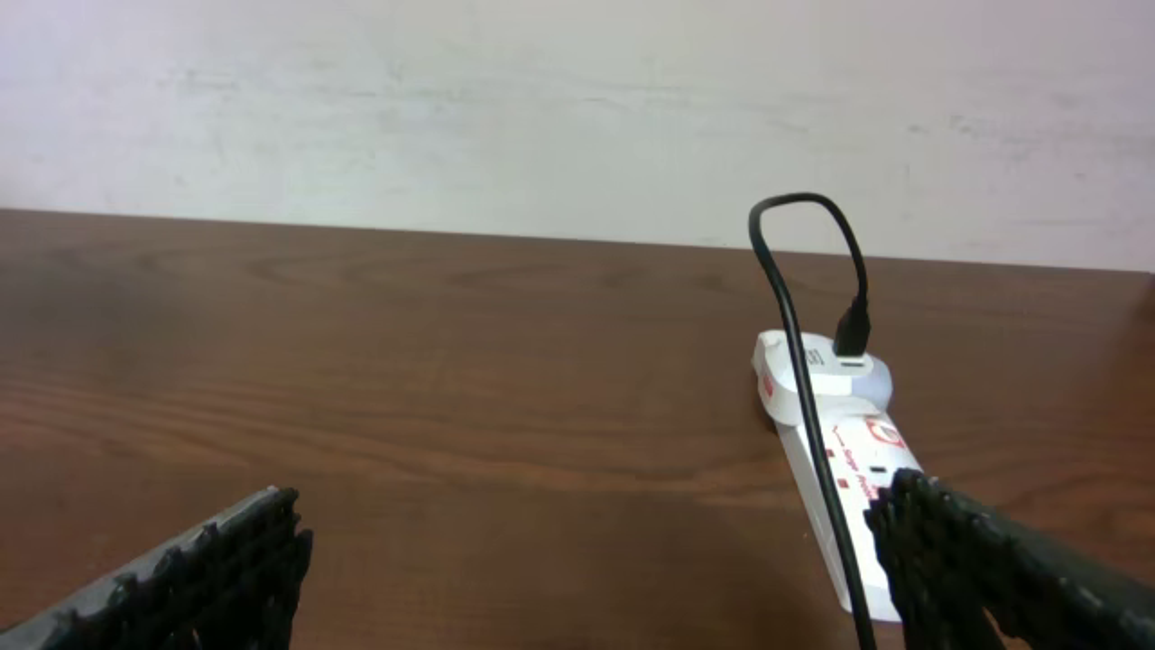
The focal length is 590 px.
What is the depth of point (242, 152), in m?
0.593
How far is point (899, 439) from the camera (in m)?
0.329
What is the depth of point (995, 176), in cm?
55.4
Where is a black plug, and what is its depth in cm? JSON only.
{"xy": [852, 334], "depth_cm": 33.6}
